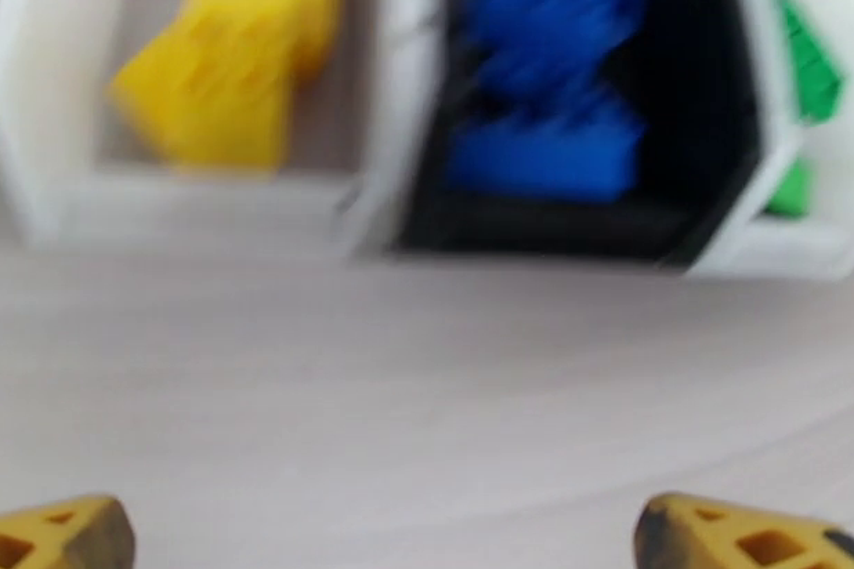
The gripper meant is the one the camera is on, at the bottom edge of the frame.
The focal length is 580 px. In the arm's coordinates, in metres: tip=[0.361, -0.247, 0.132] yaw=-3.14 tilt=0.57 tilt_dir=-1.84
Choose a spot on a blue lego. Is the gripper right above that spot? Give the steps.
Blue lego: at (578, 152)
Where the gripper would land: (316, 413)
Gap right in the picture ≈ 0.075 m
Gap up in the picture ≈ 0.088 m
Picture right, in the arm's axes = (cos(yaw), sin(yaw)) = (cos(-3.14), sin(-3.14)) = (-1.000, -0.002)
Picture up, in the arm's axes = (-sin(yaw), cos(yaw)) = (0.002, -1.000)
Move = gap right × picture right + gap up × picture up = 0.075 × (-1.000, -0.002) + 0.088 × (0.002, -1.000) = (-0.075, -0.088) m
New position = tip + move = (0.361, -0.247) + (-0.075, -0.088) = (0.286, -0.335) m
Distance to move = √((-0.075)² + (-0.088)²) = 0.116 m
Lined up (within 0.02 m)? 0.116 ≥ 0.02, so no
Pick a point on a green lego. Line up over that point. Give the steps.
Green lego: at (820, 82)
Where the gripper would land: (316, 413)
Gap right in the picture ≈ 0.216 m
Gap up in the picture ≈ 0.138 m
Picture right, in the arm's axes = (cos(yaw), sin(yaw)) = (cos(-3.14), sin(-3.14)) = (-1.000, -0.002)
Picture up, in the arm's axes = (-sin(yaw), cos(yaw)) = (0.002, -1.000)
Move = gap right × picture right + gap up × picture up = 0.216 × (-1.000, -0.002) + 0.138 × (0.002, -1.000) = (-0.216, -0.138) m
New position = tip + move = (0.361, -0.247) + (-0.216, -0.138) = (0.145, -0.385) m
Distance to move = √((-0.216)² + (-0.138)²) = 0.256 m
Lined up already (within 0.02 m)? 0.256 ≥ 0.02, so no
